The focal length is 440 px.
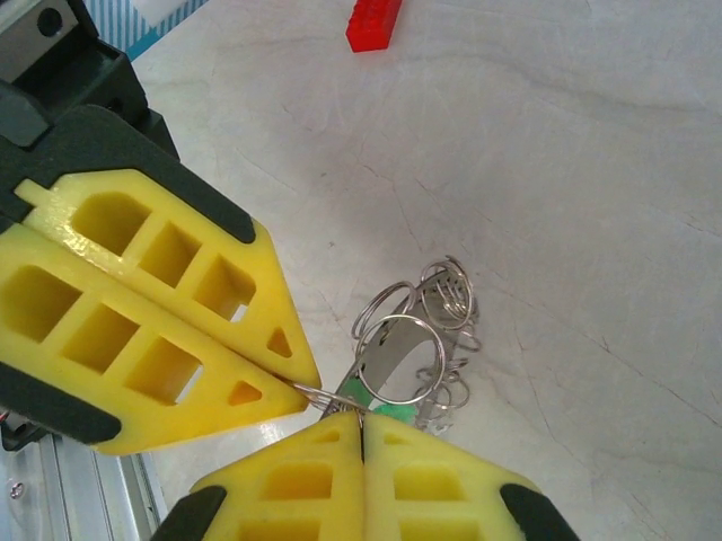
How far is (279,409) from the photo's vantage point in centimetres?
8.7

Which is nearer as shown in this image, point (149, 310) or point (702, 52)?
point (149, 310)

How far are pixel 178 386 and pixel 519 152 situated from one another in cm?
25.7

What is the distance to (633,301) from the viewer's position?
0.223 m

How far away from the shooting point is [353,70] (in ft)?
1.199

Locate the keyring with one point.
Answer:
(395, 319)

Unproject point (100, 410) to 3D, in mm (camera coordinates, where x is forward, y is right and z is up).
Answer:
(74, -43, -23)

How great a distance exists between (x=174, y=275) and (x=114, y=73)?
0.060 metres

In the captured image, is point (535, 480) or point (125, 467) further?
point (125, 467)

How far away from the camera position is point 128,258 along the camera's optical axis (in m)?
0.079

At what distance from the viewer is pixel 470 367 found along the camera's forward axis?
0.237 meters

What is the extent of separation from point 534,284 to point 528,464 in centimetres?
9.3

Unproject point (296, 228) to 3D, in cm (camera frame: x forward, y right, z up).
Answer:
(31.8, -4.3, 3.1)

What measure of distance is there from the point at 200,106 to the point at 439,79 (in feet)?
0.752

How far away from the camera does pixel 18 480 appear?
1.010 ft

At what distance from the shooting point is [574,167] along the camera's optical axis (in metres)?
0.263

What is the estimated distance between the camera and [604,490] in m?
0.196

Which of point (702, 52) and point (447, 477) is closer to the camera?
point (447, 477)
